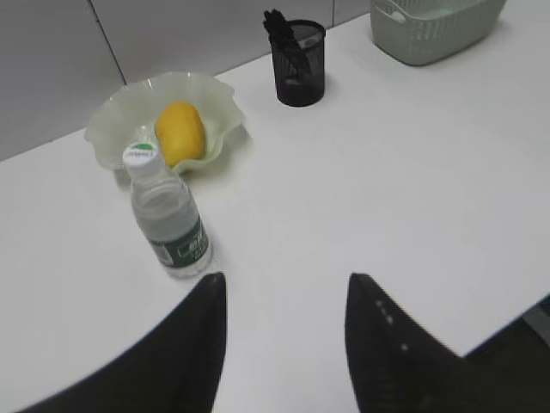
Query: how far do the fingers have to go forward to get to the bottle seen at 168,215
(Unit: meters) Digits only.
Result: 0.260
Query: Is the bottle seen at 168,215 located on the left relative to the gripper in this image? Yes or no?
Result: Yes.
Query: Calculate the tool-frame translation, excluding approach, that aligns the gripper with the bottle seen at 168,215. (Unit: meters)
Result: 0.104 left and 0.086 down
